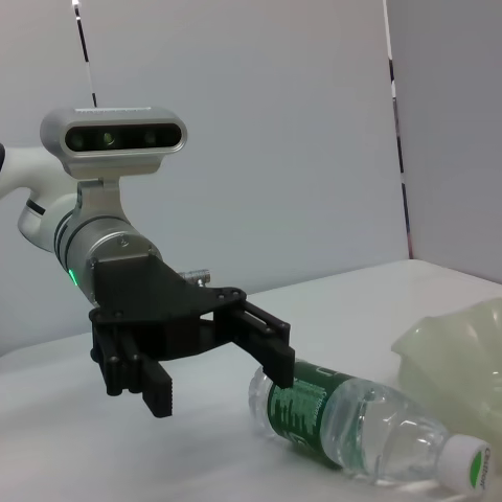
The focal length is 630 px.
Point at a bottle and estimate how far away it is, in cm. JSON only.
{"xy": [358, 423], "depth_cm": 40.6}
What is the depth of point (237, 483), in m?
0.447
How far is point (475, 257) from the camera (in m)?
0.797
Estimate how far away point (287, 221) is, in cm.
89.8
